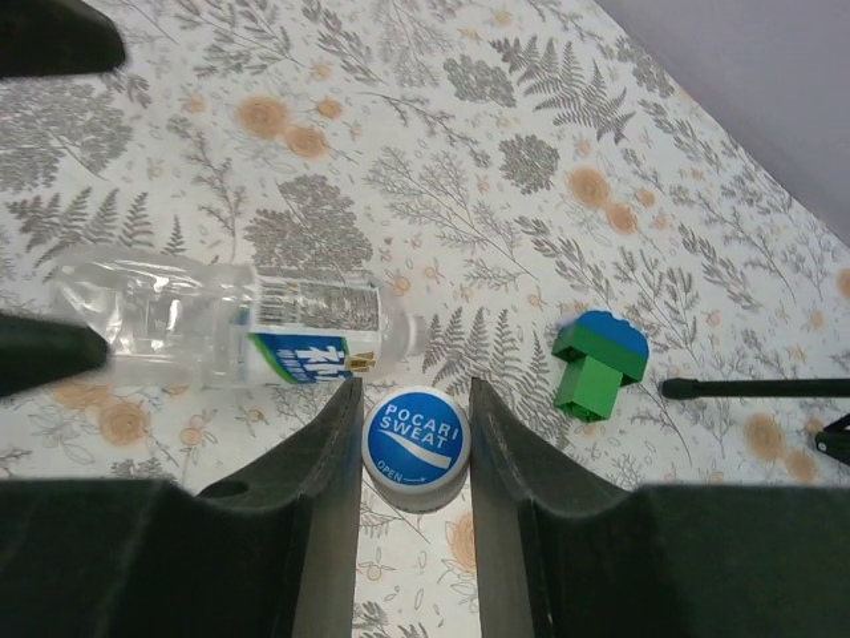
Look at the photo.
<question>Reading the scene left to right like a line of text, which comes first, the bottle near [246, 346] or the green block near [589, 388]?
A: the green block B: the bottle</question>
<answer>B</answer>
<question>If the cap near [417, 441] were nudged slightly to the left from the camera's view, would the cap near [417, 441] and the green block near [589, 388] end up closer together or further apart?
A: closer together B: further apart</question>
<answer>B</answer>
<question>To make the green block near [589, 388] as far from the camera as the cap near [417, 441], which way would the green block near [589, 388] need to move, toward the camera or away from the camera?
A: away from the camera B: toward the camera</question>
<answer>B</answer>
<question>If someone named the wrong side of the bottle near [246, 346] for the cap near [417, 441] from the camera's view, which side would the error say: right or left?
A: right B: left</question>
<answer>B</answer>
